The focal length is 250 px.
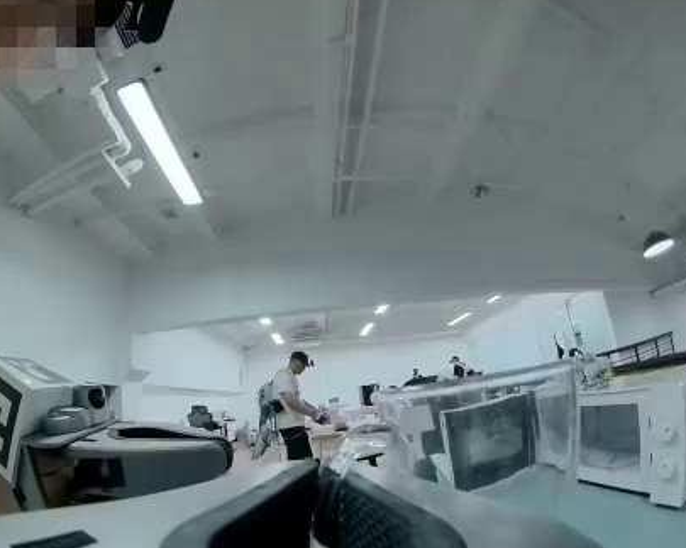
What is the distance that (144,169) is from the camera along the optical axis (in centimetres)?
221.7

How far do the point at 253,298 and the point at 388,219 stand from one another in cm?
206.8

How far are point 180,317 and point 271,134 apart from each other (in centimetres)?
234.6

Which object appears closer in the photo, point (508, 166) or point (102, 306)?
point (102, 306)

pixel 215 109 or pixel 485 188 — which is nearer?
pixel 215 109

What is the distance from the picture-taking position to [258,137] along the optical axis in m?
2.348

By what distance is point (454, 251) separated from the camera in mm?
3469

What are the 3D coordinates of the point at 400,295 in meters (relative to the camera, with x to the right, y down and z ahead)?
(0.725, 0.253, 3.195)

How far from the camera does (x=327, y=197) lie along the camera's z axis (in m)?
3.132

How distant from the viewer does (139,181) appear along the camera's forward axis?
7.595 feet

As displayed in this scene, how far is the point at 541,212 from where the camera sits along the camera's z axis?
3.852m

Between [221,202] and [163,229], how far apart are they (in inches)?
35.79

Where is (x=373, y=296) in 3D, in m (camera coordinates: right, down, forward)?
(0.377, 0.275, 3.154)

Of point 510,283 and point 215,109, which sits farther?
point 510,283

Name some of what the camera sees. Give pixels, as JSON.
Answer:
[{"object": "transparent cup", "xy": [493, 433]}]

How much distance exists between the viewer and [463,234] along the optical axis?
3.562 m

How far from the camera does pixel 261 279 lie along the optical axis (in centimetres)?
311.1

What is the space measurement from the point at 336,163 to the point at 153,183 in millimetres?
1961
